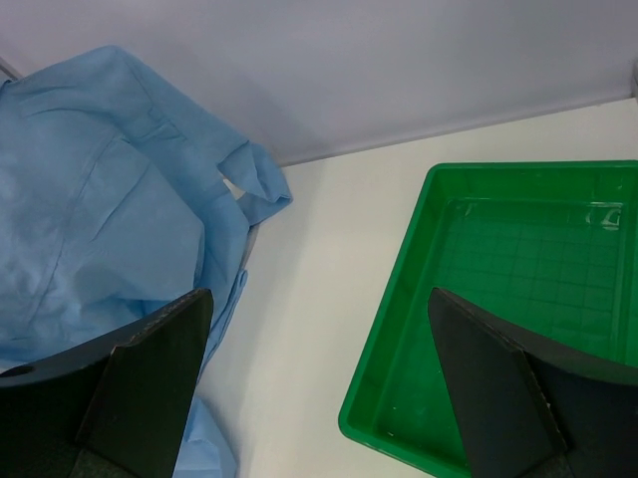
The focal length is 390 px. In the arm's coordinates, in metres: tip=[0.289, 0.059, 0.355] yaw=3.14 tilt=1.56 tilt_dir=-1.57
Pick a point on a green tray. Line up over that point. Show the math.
Green tray: pixel (538, 259)
Going straight down, the gripper lands at: (471, 455)
Gap right in the picture ≈ 0.128 m
Gap up in the picture ≈ 0.199 m
Picture right, in the arm's axes = (cos(yaw), sin(yaw)) = (cos(3.14), sin(3.14)) = (-1.000, 0.002)
Picture up, in the arm's axes = (-sin(yaw), cos(yaw)) = (-0.002, -1.000)
Move = gap right × picture right + gap up × picture up = 0.128 × (-1.000, 0.002) + 0.199 × (-0.002, -1.000) = (-0.128, -0.199) m
Goal = tip + move = (0.289, 0.059) + (-0.128, -0.199) = (0.161, -0.140) m
Length of the move = √((-0.128)² + (-0.199)²) = 0.237 m
Lined up before the move (within 0.02 m)? 0.237 ≥ 0.02, so no
